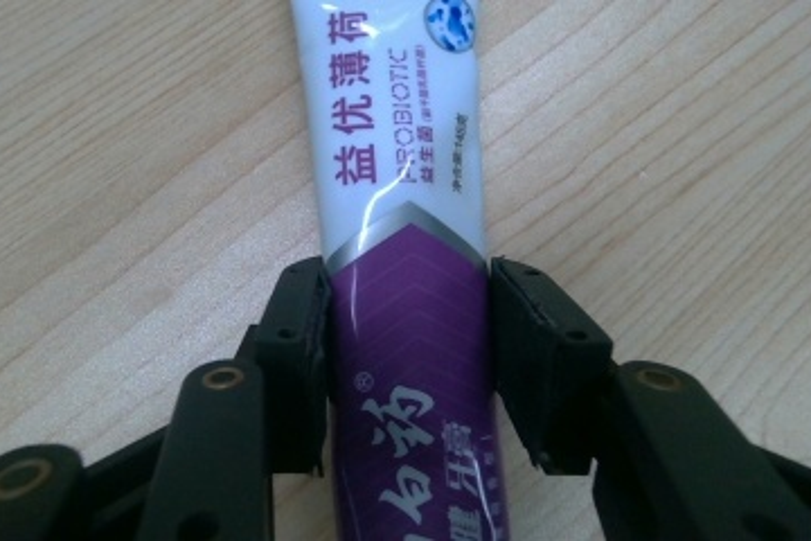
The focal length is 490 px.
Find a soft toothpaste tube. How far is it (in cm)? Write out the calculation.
Location: (388, 66)
Opposite edges: (329, 273), (482, 265)
Span in pixels = √((482 − 329)² + (273 − 265)²) = 153 px
Real span ≈ 2.8 cm
Distance from the camera = focal length × real span / span in pixels = 490 × 2.8 / 153 = 9.0 cm
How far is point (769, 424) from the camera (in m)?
0.112
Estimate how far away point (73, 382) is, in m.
0.114
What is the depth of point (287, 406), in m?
0.073
